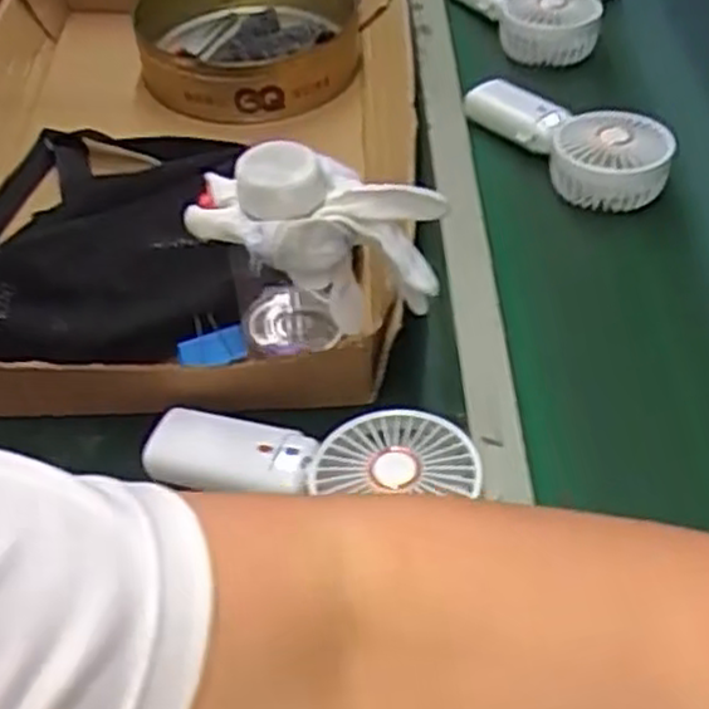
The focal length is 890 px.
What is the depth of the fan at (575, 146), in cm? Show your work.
Edges: (463, 105), (674, 157)
Real size ≈ 17.4 cm
Size in pixels = √((674 − 463)² + (157 − 105)²) = 217 px
Depth = focal length × real size / size in pixels = 890 × 17.4 / 217 = 71.4 cm
